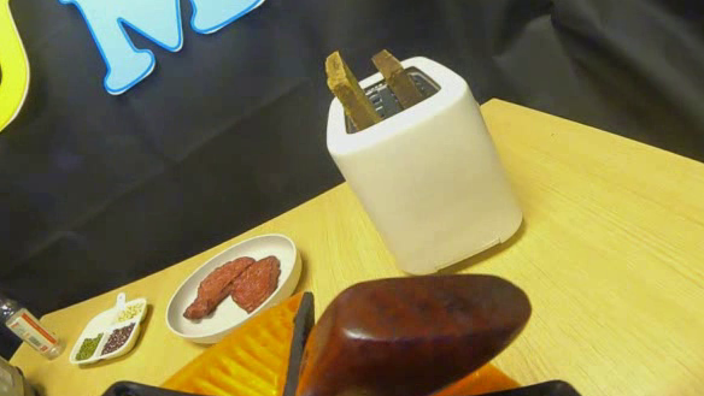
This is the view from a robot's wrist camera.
depth from camera for the point at <541, 370>
=> around 0.208 m
depth check: the point at <383, 39> vs the point at <414, 217>, which is farther
=> the point at <383, 39>
What distance is the point at <306, 128> from the camera at?
=> around 0.676 m
